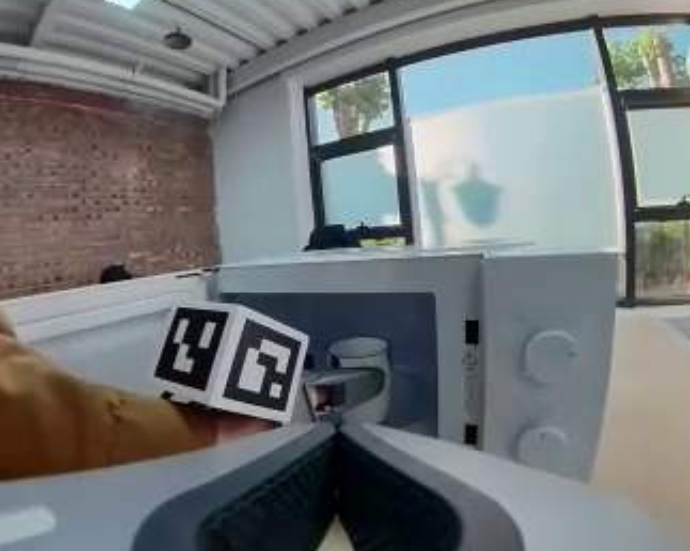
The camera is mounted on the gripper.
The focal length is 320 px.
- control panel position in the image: (543, 366)
